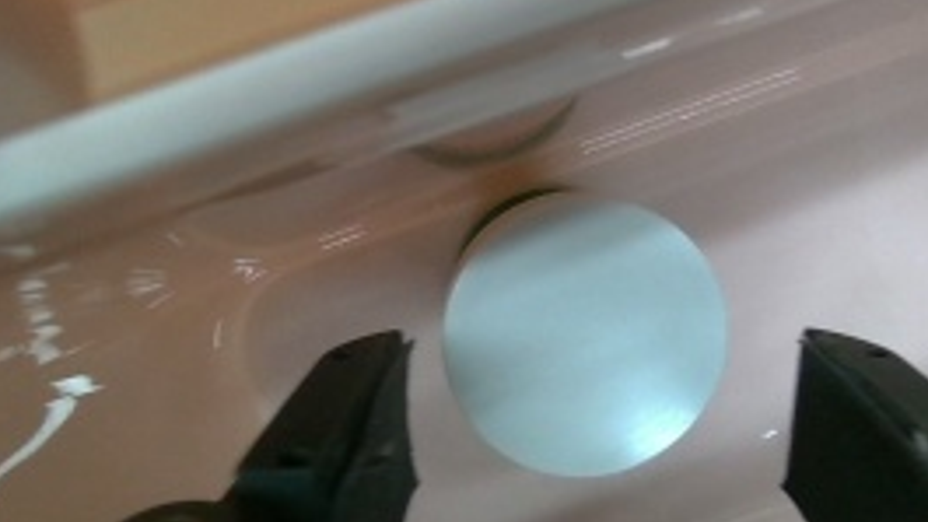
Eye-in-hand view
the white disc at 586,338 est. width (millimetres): 40
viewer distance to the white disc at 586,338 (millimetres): 106
